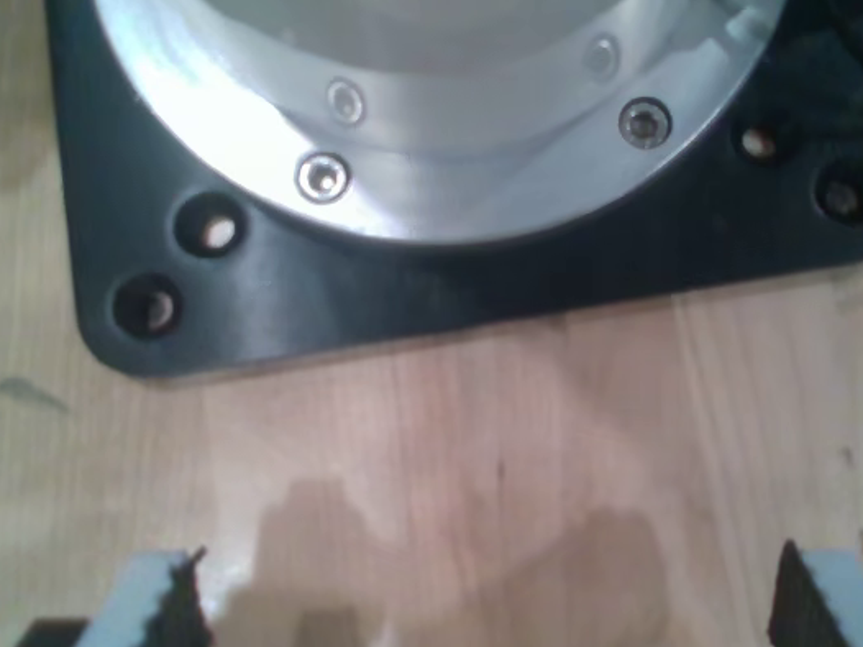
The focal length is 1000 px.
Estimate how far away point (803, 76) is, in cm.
17.6
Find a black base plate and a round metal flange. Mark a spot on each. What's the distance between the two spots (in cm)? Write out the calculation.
Black base plate: at (296, 289), depth ≈ 17.3 cm
Round metal flange: at (453, 171), depth ≈ 16.3 cm
Offset in the image plane ≈ 3.4 cm
Depth offset = 17.3 - 16.3 = 1.0 cm
Total distance = √(offset in the image plane² + depth offset²) = √(3.4² + 1.0²) = 3.5 cm
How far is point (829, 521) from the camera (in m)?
0.170
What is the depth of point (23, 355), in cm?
17.7
